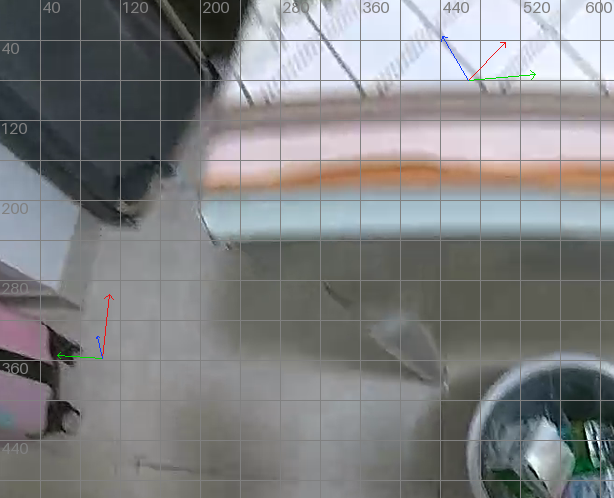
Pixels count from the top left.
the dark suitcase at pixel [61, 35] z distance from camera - 36.7 inches.
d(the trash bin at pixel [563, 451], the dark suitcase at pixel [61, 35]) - 41.9 inches.
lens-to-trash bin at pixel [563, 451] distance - 26.1 inches.
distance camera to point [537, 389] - 27.3 inches.
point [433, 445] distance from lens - 34.9 inches.
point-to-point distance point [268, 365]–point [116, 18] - 28.9 inches.
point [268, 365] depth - 40.6 inches.
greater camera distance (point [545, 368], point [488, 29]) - Point [545, 368].
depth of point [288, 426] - 38.4 inches.
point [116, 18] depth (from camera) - 40.5 inches.
